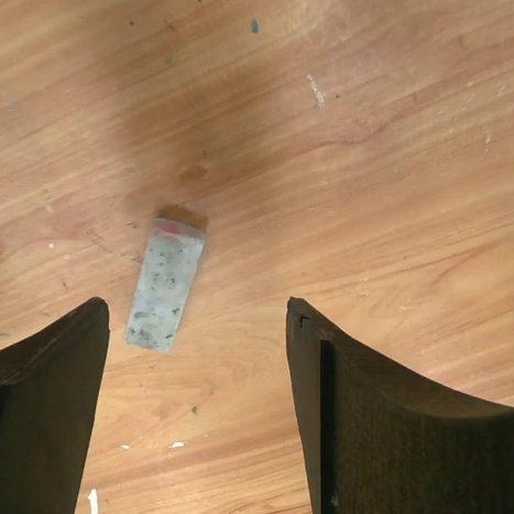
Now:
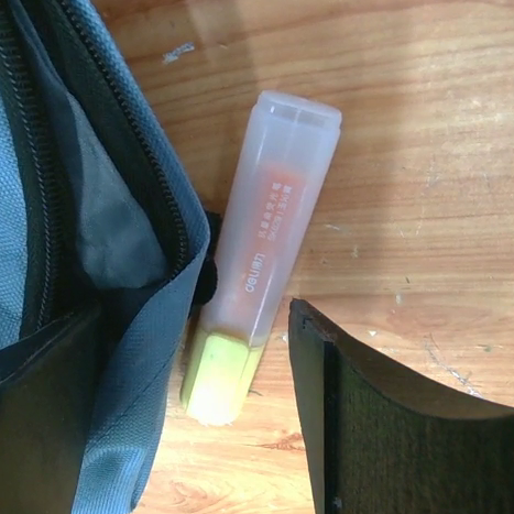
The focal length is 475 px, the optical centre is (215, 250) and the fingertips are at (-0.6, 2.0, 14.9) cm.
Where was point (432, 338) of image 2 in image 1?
[93, 232]
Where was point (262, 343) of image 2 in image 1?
out of view
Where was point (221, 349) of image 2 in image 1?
out of view
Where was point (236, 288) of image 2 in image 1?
out of view
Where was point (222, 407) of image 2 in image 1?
out of view
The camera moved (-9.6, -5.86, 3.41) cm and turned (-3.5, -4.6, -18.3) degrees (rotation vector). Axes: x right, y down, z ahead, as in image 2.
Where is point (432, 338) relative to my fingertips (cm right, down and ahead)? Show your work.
Same point in image 1: (93, 232)
Lens distortion: small
Without the rotation = (93, 232) rotated by (3.5, 4.6, 18.3) degrees = (148, 173)
Disparity in x = 148 - 432 = -284 px
Pixels from centre = 148 - 215 = -67 px
Depth = (focal length * move right - pixels from centre * move ahead) / disparity = (475 * (-9.6) - (-67) * 3.41) / (-284) = (-4560 - (-228.47)) / (-284) = -4331.53 / (-284) = 15.3 cm
Right of the camera = (x - centre x) * depth / focal length = (432 - 215) * 15.3 / 475 = 7.0 cm
Down from the camera = (y - centre y) * depth / focal length = (338 - 250) * 15.3 / 475 = 2.8 cm
Offset = (right, down, depth) - fingertips = (7.0, 2.8, 15.3) - (-0.6, 2.0, 14.9) = (7.6, 0.8, 0.4) cm
Between the fingers? no
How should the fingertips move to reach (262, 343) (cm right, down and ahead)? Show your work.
Same point in image 1: out of view, so can't triangulate
Estimated depth ≈ 15.2 cm
Right of the camera = (x - centre x) * depth / focal length = (262 - 215) * 15.2 / 475 = 1.5 cm
Down from the camera = (y - centre y) * depth / focal length = (343 - 250) * 15.2 / 475 = 3.0 cm
Offset = (right, down, depth) - fingertips = (1.5, 3.0, 15.2) - (-0.6, 2.0, 14.9) = (2.1, 1.0, 0.3) cm
Between the fingers? maybe
